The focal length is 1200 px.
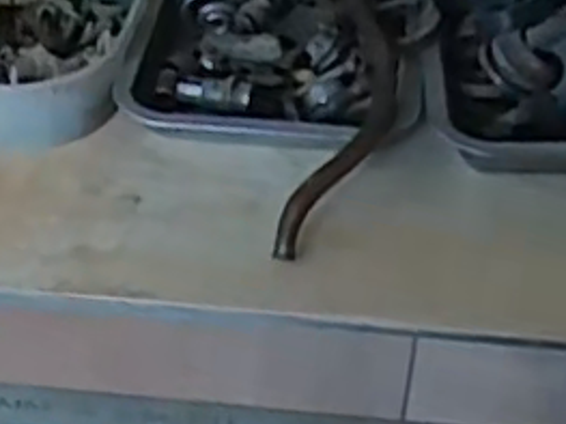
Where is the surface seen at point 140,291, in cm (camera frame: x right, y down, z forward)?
(-7.9, 4.4, 66.6)

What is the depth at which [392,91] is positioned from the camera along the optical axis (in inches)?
27.93

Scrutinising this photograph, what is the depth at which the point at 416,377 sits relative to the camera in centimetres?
138.9

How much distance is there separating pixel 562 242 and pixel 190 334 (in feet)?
2.58

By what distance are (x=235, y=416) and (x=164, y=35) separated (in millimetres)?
271

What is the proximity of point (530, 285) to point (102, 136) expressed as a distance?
0.27 metres

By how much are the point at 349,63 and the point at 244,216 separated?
13.0 cm

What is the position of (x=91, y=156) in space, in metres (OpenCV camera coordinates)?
(-0.115, -0.034, 0.717)

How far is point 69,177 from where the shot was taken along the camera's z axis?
0.71m

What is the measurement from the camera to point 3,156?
71.7cm

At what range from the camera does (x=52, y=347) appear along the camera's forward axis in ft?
4.96

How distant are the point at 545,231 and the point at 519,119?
0.07 metres

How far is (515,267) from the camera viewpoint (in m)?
0.70

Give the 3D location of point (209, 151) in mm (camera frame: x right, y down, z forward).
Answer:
(-44, -36, 724)

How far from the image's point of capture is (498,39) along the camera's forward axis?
0.74m

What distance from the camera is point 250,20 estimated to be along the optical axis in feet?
2.60

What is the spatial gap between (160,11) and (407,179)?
21.0 cm

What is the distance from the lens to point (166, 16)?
0.80m
